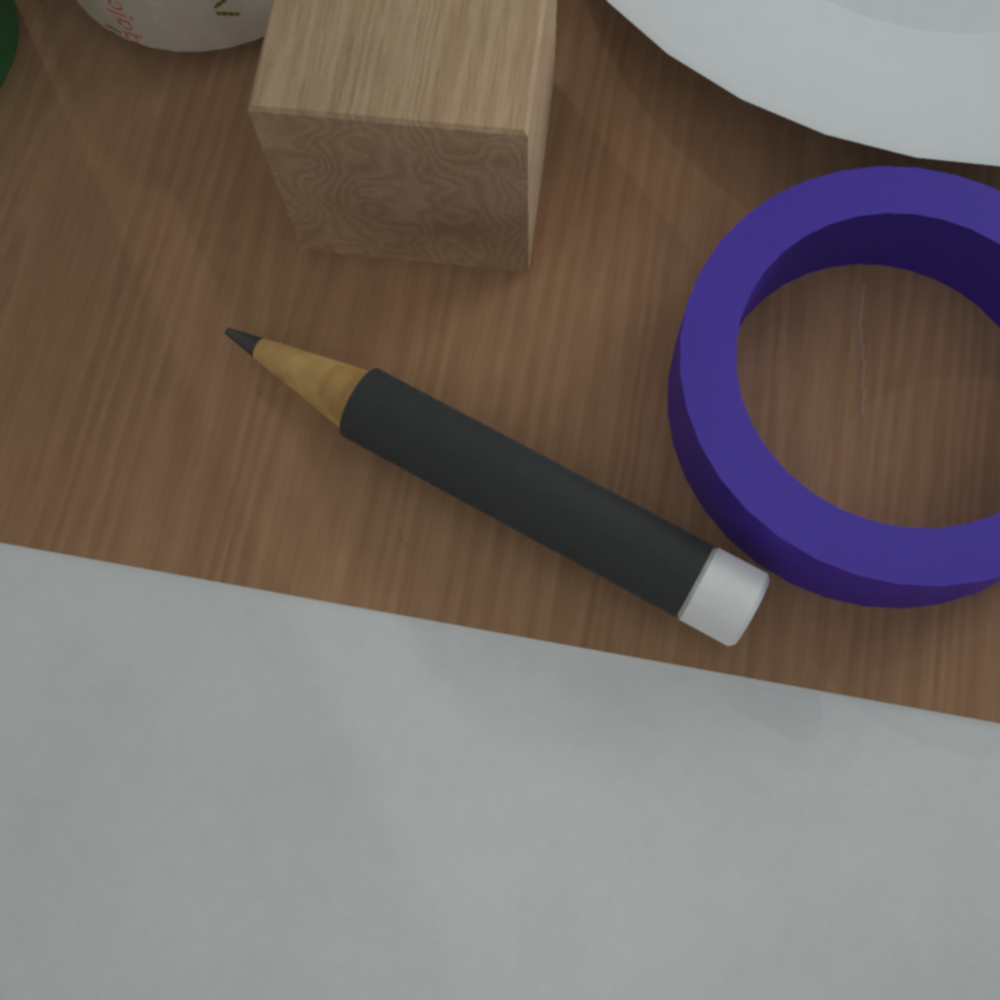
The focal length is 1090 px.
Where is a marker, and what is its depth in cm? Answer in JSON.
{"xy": [524, 490], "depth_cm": 24.3}
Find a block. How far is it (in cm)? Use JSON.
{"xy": [409, 125], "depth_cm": 22.4}
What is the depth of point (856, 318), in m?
0.272
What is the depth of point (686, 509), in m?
0.259
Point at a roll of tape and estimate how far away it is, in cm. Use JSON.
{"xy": [721, 432], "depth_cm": 23.9}
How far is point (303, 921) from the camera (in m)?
0.235
